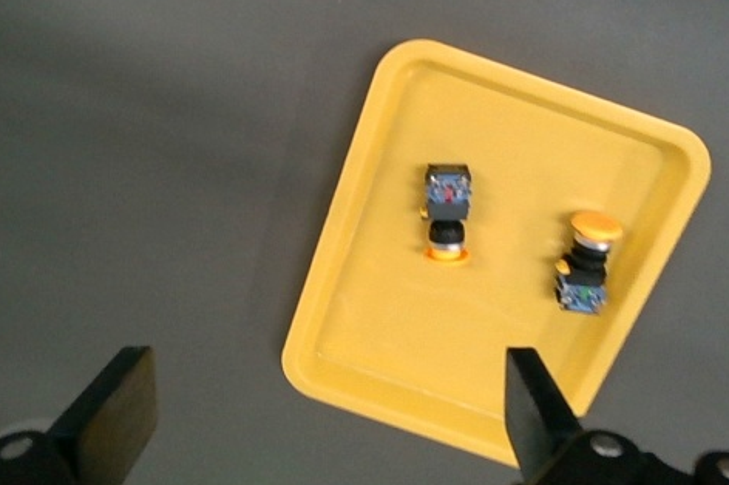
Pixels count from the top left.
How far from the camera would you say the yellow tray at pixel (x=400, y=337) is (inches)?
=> 21.6 in
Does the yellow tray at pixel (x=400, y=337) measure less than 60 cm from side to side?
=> yes
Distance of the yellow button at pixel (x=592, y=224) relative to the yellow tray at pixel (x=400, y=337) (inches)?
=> 7.8 in
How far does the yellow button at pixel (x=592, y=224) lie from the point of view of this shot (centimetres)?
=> 47.1 cm
